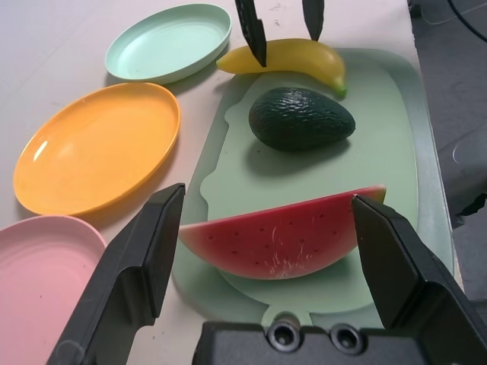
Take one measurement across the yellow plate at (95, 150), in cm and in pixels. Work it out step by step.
True size: about 19.0 cm
Edges: (18, 197), (176, 102)
Apparent size = sqrt((176 - 18)^2 + (197 - 102)^2) = 184 px
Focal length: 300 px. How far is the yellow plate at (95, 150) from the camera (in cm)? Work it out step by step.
Depth = focal length * true size / apparent size = 300 * 19.0 / 184 = 31.0 cm
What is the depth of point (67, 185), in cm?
31.9
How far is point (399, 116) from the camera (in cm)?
27.6
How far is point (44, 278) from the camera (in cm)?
25.3
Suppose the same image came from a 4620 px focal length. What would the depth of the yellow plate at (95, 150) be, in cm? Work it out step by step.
Depth = focal length * true size / apparent size = 4620 * 19.0 / 184 = 477.1 cm
